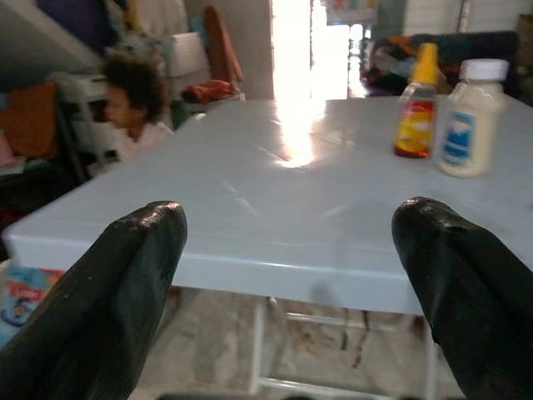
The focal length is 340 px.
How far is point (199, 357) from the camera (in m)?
1.054
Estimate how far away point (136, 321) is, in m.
0.069
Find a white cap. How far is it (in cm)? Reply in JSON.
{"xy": [485, 68], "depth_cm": 35.0}
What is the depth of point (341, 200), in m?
0.382
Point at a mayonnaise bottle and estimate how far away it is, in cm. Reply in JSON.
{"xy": [476, 100], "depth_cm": 36.1}
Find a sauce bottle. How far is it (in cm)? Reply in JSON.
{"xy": [413, 142], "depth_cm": 45.6}
